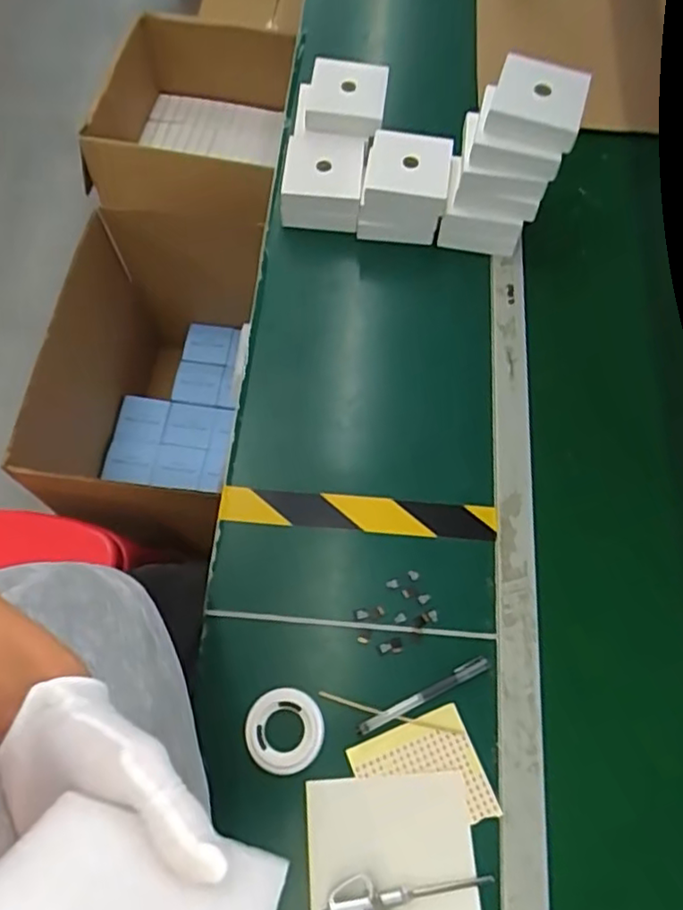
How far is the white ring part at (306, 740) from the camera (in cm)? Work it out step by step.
Opposite edges: (284, 687), (284, 776)
Actual size parallel to the image plane ≈ 8.4 cm
Apparent size = 776 − 687 = 89 px
Focal length ≈ 630 px
Depth = focal length × actual size / apparent size = 630 × 8.4 / 89 = 59.5 cm
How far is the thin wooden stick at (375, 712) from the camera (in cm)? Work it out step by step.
Opposite edges: (319, 696), (462, 732)
Actual size parallel to the image plane ≈ 14.3 cm
Apparent size = √((462 − 319)² + (732 − 696)²) = 147 px
Depth = focal length × actual size / apparent size = 630 × 14.3 / 147 = 61.3 cm
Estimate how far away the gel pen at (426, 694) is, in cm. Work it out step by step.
Opposite edges: (358, 731), (488, 660)
Actual size parallel to the image plane ≈ 14.4 cm
Apparent size = √((488 − 358)² + (731 − 660)²) = 148 px
Depth = focal length × actual size / apparent size = 630 × 14.4 / 148 = 61.3 cm
